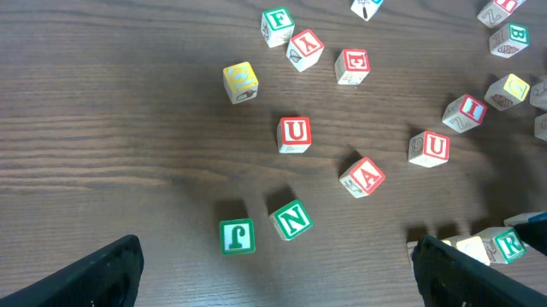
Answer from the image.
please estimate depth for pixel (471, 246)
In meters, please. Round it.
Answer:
Around 0.28 meters.
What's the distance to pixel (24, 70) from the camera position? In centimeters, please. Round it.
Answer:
Around 30 centimeters.
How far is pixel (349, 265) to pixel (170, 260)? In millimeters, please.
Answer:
Around 180 millimeters.
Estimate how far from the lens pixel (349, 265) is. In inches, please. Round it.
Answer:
Around 11 inches.
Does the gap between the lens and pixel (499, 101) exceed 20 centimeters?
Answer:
Yes.
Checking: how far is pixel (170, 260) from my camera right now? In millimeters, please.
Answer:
Around 266 millimeters.
